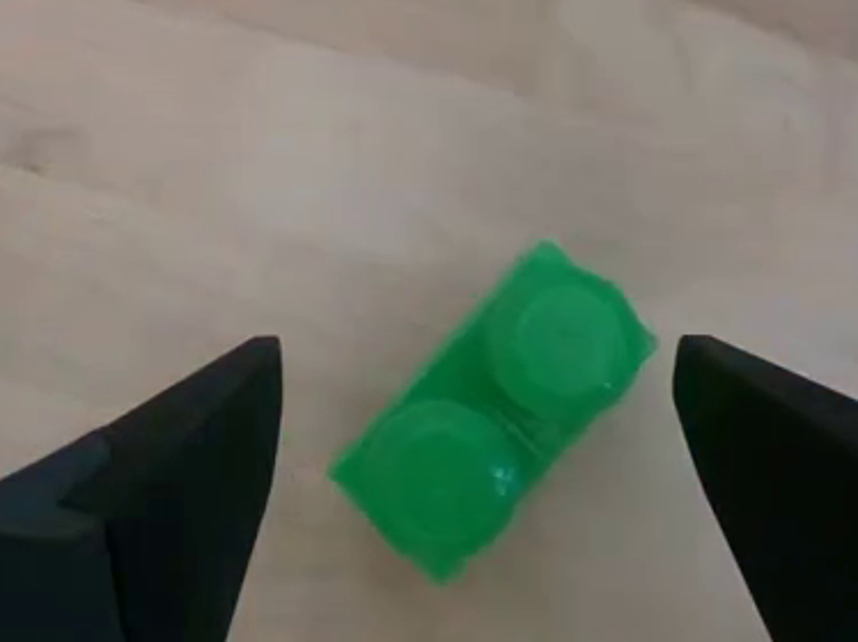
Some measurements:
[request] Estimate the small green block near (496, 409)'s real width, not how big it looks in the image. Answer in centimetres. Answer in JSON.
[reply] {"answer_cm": 2.8}
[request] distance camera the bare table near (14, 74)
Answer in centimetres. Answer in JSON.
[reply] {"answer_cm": 16.8}
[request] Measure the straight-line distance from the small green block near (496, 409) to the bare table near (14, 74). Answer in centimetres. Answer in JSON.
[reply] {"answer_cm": 13.1}
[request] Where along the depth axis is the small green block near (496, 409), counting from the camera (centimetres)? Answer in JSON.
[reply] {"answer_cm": 12.5}
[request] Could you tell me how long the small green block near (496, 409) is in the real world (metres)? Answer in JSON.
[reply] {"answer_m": 0.056}
